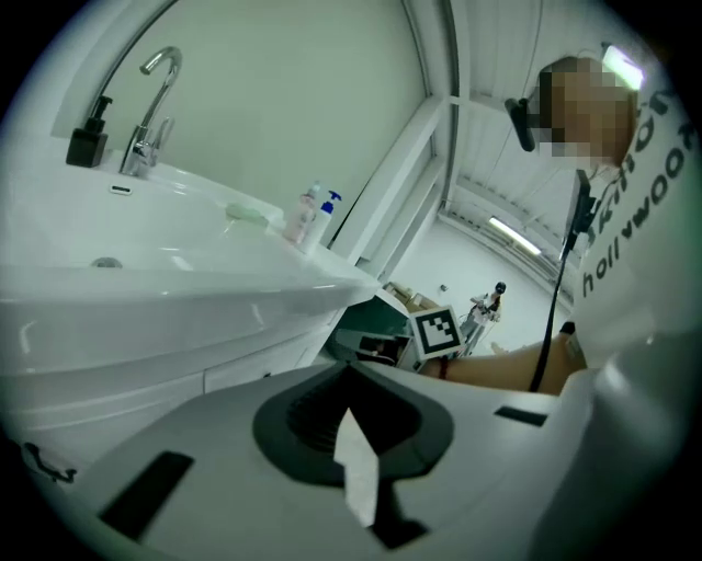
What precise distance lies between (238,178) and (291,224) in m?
0.434

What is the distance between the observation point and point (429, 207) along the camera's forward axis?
2649 mm

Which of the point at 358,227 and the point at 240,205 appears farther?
the point at 358,227

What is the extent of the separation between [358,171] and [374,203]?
0.931ft

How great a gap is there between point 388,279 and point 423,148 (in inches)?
82.33

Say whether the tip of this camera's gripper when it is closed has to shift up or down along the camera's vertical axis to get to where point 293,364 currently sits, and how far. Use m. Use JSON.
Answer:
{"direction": "down", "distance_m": 0.158}

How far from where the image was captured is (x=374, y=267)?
2258mm

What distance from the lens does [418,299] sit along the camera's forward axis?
2623mm

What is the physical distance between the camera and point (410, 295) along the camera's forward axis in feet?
8.847

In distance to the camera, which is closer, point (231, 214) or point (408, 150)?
point (231, 214)

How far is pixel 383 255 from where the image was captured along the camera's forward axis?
7.251 feet

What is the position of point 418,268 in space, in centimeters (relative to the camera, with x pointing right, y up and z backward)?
(171.6, 30.3, -385.5)

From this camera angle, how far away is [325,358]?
1156 millimetres

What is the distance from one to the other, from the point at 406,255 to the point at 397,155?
6.811 ft

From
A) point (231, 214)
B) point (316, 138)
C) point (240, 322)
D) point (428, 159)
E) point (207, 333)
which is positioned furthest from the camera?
point (428, 159)

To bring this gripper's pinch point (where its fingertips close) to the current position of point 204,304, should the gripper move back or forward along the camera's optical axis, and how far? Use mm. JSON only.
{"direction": "back", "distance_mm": 26}

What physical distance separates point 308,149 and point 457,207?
3824 mm

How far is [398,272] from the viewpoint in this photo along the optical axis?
326.5cm

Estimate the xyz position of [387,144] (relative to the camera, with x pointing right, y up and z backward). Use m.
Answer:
(0.331, 1.155, -1.134)

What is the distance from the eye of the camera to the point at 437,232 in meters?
3.677

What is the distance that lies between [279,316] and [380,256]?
216.3cm

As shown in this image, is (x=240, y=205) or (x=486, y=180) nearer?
(x=240, y=205)

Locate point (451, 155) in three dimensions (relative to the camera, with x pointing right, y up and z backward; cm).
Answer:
(154.4, 189.9, -188.2)

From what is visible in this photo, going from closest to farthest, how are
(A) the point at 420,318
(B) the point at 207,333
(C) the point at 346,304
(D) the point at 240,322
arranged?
(B) the point at 207,333 → (D) the point at 240,322 → (A) the point at 420,318 → (C) the point at 346,304

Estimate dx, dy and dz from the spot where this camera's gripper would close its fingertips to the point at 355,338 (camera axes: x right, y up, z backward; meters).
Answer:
(0.004, -0.033, -0.132)

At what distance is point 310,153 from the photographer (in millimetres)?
749

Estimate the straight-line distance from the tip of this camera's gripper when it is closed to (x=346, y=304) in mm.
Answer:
185
